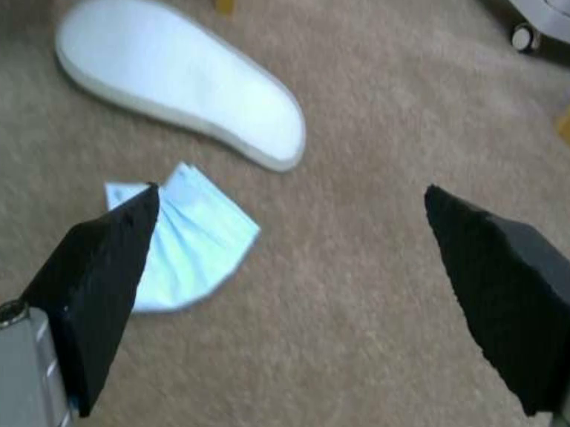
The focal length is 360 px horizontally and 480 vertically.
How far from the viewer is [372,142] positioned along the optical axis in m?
0.484

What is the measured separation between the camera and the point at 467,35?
849mm

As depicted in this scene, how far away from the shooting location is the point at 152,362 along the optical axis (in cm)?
24.9

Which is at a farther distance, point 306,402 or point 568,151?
point 568,151

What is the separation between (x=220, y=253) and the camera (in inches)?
11.83

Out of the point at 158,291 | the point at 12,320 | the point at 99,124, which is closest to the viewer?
the point at 12,320

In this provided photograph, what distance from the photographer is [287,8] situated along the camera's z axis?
59.2 centimetres

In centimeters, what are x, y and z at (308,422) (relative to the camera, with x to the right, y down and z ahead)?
(1.7, 11.7, 27.1)

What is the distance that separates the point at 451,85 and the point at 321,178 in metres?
0.395

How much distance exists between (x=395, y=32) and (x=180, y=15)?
470mm

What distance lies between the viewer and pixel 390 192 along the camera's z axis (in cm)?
44.4

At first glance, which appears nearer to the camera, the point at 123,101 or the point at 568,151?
the point at 123,101

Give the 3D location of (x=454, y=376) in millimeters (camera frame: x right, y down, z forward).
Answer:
(156, 113, 343)

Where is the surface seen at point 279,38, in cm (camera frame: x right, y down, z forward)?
(-0.9, -19.5, 53.1)

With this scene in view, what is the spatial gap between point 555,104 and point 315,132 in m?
0.672

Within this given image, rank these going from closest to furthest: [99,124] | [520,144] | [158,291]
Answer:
1. [158,291]
2. [99,124]
3. [520,144]

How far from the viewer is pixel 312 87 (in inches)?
19.62

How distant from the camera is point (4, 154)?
0.280 m

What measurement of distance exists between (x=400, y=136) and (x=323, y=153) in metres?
0.148

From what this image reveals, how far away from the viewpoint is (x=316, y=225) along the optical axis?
1.217 ft

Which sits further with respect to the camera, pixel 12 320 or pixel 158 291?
pixel 158 291

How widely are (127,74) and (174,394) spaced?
22.8 cm

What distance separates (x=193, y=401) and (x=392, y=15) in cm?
69.9
